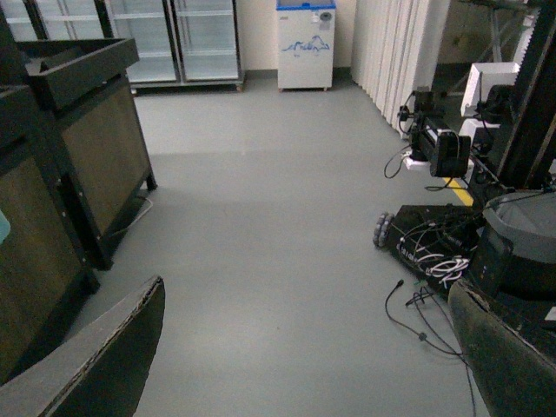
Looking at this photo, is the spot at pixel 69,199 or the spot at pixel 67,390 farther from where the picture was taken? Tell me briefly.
The spot at pixel 69,199 is deeper.
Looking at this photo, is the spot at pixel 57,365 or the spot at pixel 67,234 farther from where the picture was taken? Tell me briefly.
The spot at pixel 67,234 is deeper.
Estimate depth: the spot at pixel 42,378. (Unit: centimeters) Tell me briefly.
Close to 6.3 cm.
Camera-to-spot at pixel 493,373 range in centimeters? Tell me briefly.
Around 8.2 cm.
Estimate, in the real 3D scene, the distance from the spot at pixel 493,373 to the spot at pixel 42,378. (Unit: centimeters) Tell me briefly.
It's about 9.7 cm.
